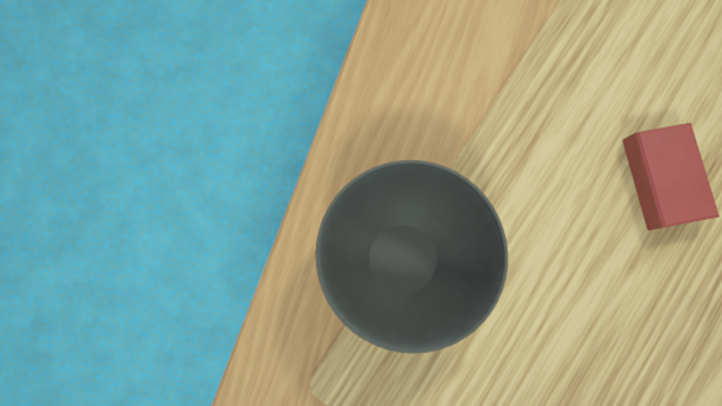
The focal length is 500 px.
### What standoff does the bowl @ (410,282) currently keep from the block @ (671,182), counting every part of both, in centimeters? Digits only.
10.2

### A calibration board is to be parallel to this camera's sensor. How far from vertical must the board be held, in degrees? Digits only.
81

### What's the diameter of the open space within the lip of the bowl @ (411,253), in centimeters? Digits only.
9.1

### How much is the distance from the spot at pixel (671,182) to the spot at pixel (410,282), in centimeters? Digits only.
15.9

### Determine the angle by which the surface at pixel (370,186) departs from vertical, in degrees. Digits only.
18

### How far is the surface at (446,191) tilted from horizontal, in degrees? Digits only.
68

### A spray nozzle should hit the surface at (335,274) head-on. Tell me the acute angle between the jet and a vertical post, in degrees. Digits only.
62

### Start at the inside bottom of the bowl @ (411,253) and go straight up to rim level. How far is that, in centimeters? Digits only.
4.9

